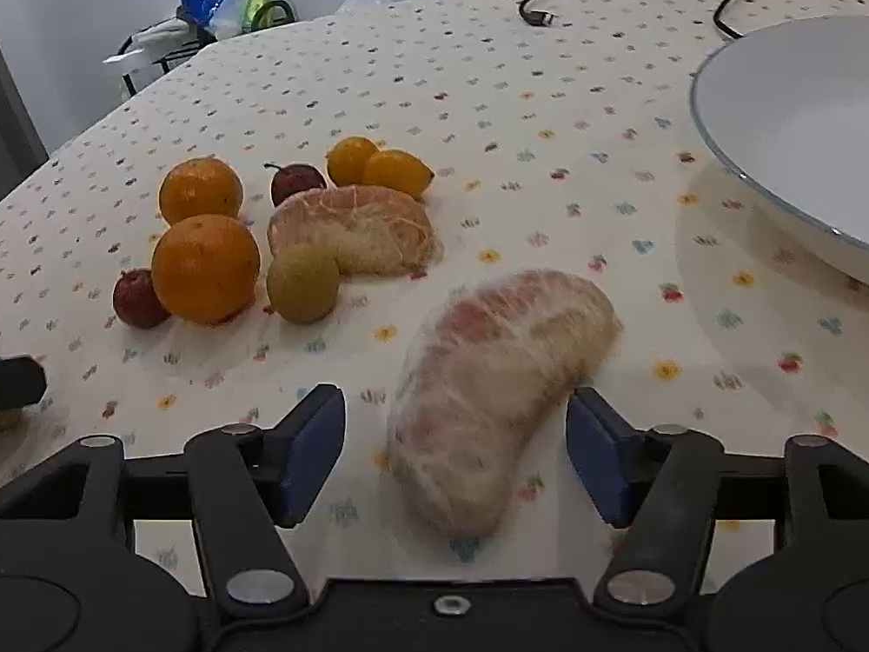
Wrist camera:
Query: How far off is the dark red fruit seen at (136, 303) from the yellow-green fruit seen at (301, 280)?
Result: approx. 3.0 in
Query: To pick up the yellow-green fruit seen at (301, 280), how wide is it across?
Result: approx. 1.0 in
